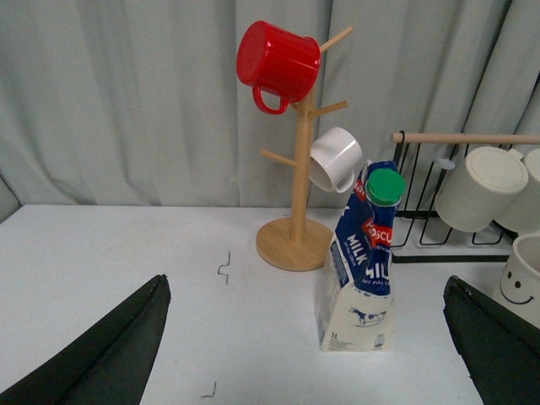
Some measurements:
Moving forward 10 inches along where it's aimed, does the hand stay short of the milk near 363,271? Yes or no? no
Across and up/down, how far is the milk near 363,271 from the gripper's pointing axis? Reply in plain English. Move 3.0 inches right and 5.3 inches down.
